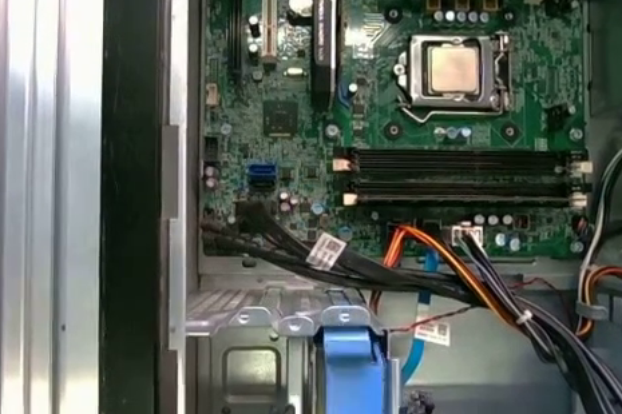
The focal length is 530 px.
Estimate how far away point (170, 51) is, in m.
0.180
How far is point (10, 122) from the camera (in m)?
0.343
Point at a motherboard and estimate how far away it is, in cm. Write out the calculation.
Pixel: (395, 34)
Edge pixels: (207, 70), (584, 77)
Size in pixels = √((584 − 207)² + (77 − 70)²) = 377 px
True size ≈ 24.2 cm
Distance = focal length × true size / size in pixels = 530 × 24.2 / 377 = 34.0 cm
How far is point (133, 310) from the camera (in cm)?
17.2
